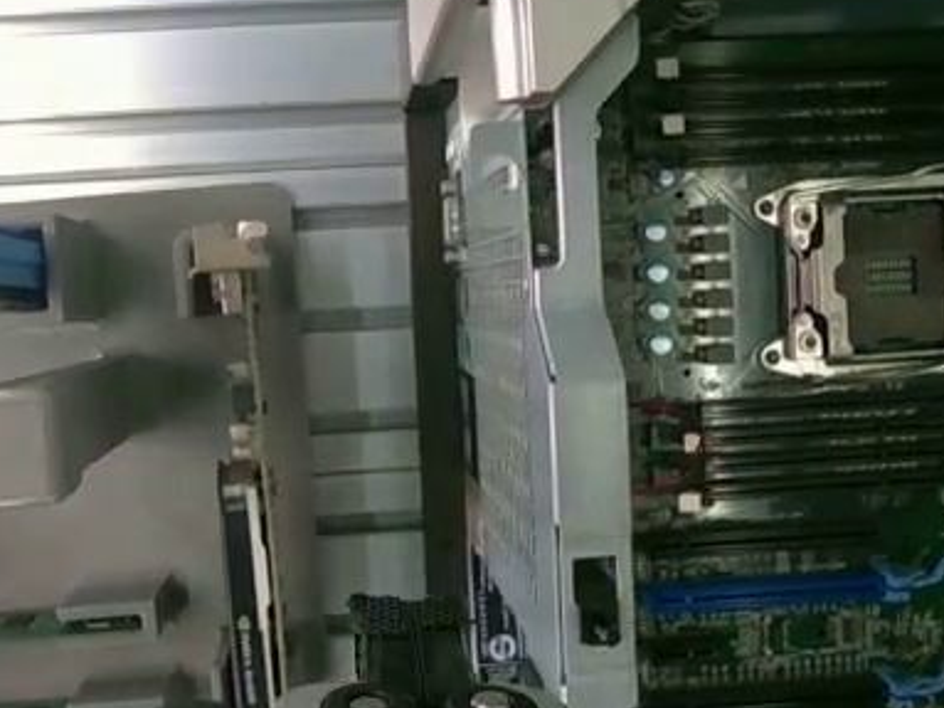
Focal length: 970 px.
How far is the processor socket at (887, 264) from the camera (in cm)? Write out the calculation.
Actual size ≈ 7.5 cm
Opposite edges: (885, 175), (891, 375)
Size in pixels = sqrt((891 - 885)^2 + (375 - 175)^2) = 200 px
Distance = focal length * actual size / size in pixels = 970 * 7.5 / 200 = 36.4 cm
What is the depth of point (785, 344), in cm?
36.3
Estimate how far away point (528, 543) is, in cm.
24.6
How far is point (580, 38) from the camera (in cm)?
21.2
